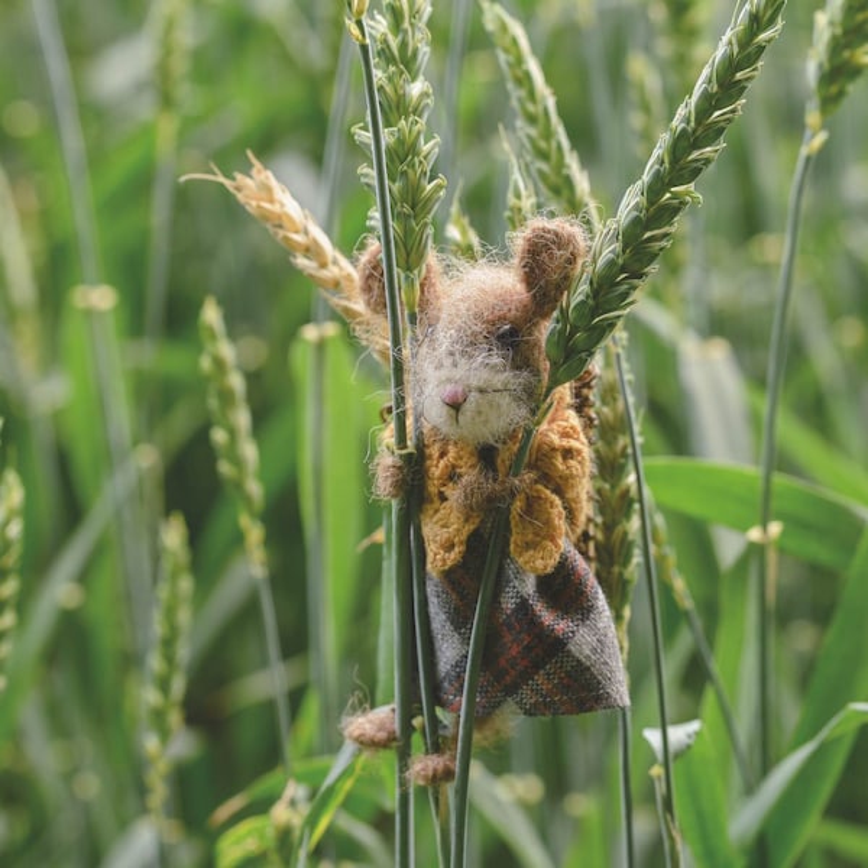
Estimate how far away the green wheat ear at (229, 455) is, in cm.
178.0
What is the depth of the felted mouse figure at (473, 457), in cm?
166.0
